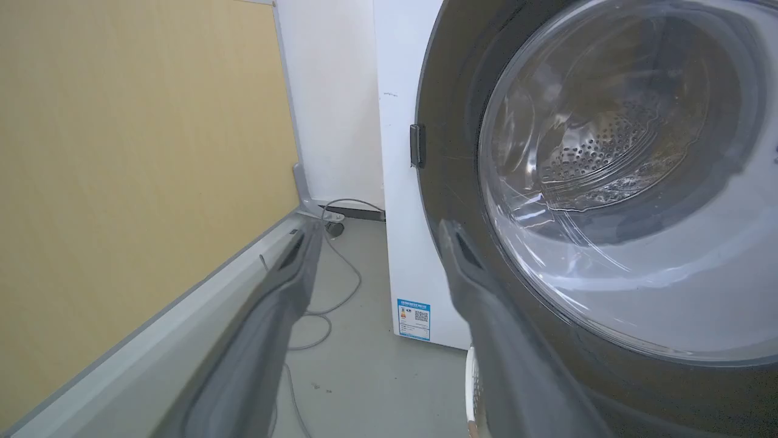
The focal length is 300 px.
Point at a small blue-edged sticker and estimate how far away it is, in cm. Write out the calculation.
Position in the image: (411, 311)
Edge pixels: (399, 319), (429, 320)
Size in the image = sqrt((429 - 399)^2 + (320 - 319)^2) = 30 px
Real size ≈ 6.6 cm
Depth = focal length * real size / size in the image = 300 * 6.6 / 30 = 66.0 cm
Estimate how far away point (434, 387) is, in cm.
58.7
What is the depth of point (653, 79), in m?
0.353
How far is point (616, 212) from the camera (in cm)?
42.8
